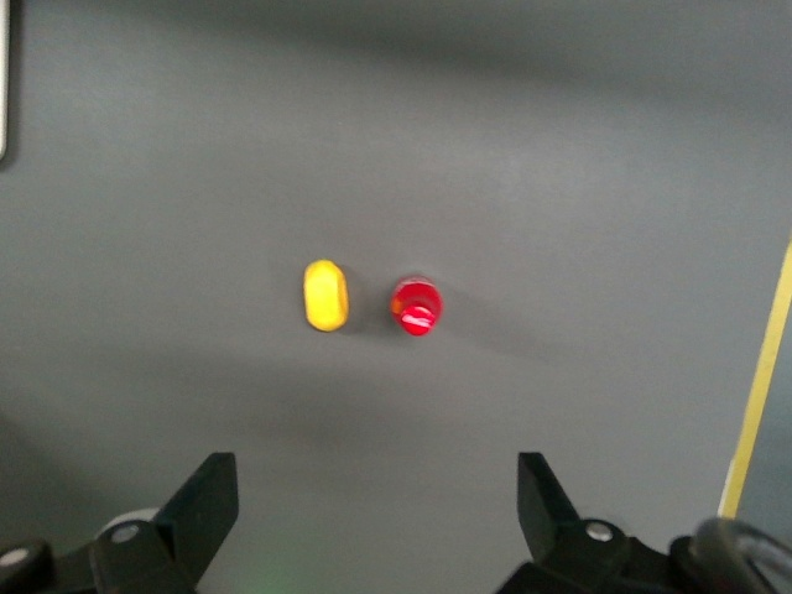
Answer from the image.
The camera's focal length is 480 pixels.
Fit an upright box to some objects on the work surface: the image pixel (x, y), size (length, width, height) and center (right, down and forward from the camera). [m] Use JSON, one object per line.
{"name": "red bottle", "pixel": [416, 302], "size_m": [0.046, 0.042, 0.185], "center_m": [0.019, 0.000, 0.485]}
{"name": "yellow oval object", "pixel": [324, 284], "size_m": [0.079, 0.046, 0.047], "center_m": [-0.079, -0.003, 0.555]}

